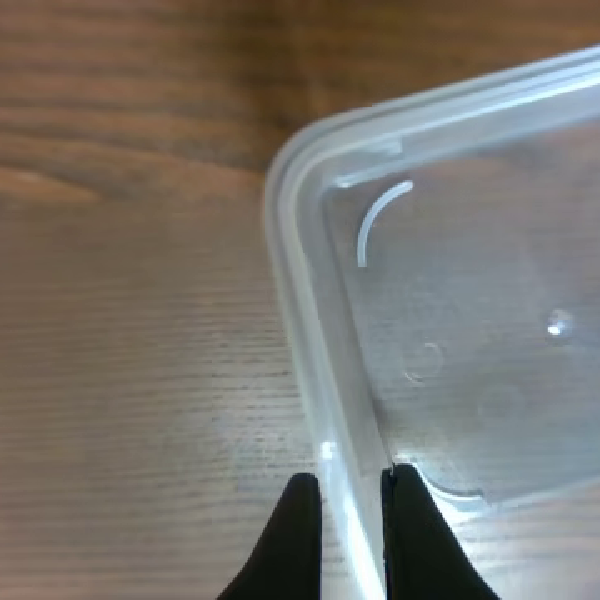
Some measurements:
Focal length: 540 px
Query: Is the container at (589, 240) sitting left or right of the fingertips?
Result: Right
